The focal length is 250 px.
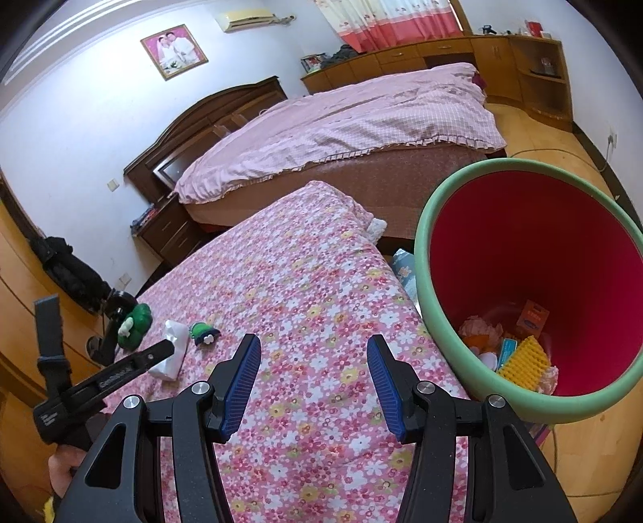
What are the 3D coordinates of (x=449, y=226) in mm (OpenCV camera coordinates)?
(123, -45, 203)

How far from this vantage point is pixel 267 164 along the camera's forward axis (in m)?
0.978

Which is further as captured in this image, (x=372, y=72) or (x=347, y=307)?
(x=372, y=72)

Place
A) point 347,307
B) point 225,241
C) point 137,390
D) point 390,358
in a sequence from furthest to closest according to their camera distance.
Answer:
point 225,241
point 137,390
point 347,307
point 390,358

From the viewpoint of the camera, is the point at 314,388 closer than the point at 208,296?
Yes

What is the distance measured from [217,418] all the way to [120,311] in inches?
17.83

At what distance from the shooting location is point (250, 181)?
102.9cm

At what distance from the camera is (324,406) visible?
0.148 metres

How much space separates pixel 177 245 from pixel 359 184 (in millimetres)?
1521

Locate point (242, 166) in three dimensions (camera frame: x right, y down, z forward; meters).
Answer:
(-0.365, -0.536, 1.107)

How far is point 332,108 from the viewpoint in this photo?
120.9cm

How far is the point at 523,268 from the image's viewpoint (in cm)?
24.6

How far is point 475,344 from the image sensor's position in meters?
0.280

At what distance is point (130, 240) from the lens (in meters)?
1.646

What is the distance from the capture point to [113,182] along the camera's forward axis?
56.12 inches

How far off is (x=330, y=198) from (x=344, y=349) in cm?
22.0

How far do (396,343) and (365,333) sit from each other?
0.023m
